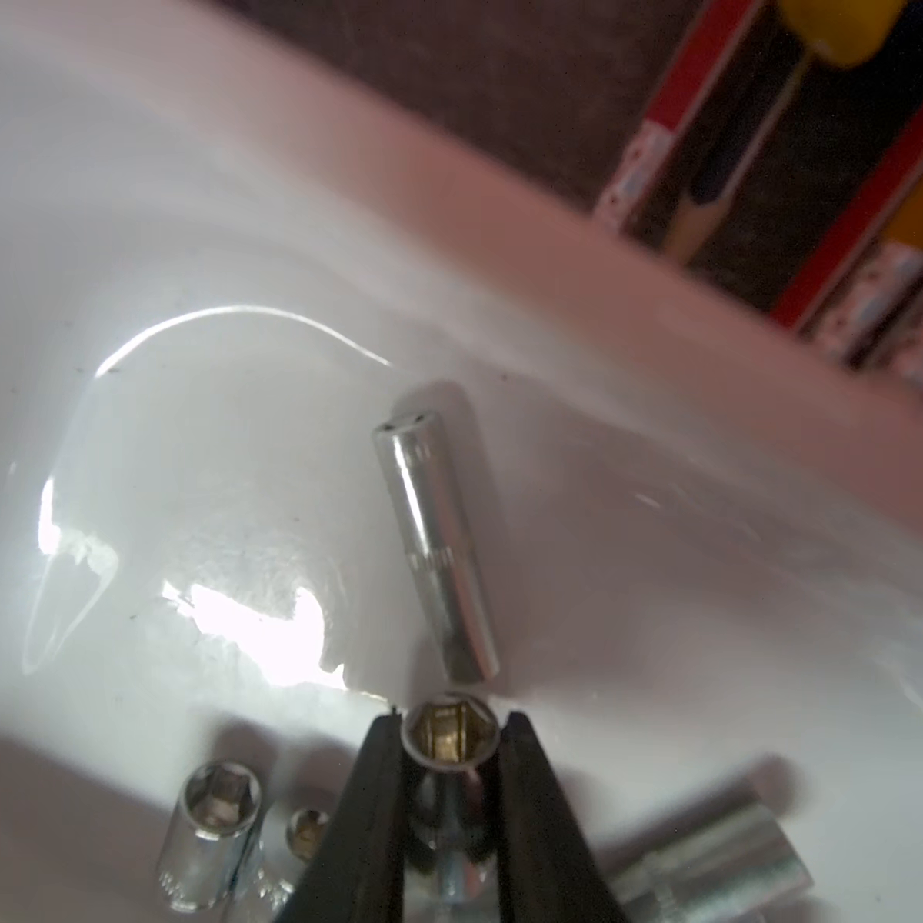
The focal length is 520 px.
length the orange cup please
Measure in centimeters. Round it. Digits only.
not in frame

How far does the slim socket extend at its longest? Measure in centimeters. Round it. Digits only.
5

